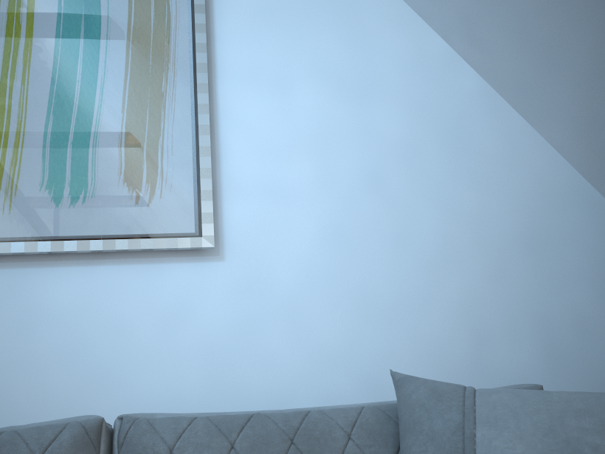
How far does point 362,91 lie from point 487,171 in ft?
1.66

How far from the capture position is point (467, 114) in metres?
2.29

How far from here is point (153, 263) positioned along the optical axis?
1962 mm

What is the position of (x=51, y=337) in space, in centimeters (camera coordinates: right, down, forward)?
(-72, 31, 186)

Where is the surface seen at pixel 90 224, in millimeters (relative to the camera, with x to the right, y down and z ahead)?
(-626, -9, 1926)

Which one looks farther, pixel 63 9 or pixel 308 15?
pixel 308 15

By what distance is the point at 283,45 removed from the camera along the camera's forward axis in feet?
7.33

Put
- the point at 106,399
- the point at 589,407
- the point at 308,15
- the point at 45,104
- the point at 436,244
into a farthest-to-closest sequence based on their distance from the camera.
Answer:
the point at 308,15
the point at 436,244
the point at 45,104
the point at 106,399
the point at 589,407

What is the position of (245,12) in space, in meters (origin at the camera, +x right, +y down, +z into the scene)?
(-0.20, -0.73, 2.24)

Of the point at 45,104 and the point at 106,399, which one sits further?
the point at 45,104

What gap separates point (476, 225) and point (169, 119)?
3.48 ft

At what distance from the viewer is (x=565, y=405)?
1154mm

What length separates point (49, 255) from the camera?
1.91 metres

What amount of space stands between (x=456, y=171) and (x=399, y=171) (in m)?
0.20

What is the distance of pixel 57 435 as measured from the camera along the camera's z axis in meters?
1.24

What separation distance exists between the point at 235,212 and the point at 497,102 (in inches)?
40.3

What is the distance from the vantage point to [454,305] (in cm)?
210

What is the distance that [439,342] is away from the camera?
206 cm

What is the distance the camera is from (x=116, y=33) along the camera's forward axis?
2099 mm

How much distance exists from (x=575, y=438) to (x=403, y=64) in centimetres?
152

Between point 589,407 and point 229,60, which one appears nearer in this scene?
point 589,407

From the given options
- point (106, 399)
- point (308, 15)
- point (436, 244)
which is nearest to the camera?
point (106, 399)

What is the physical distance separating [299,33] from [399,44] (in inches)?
14.2
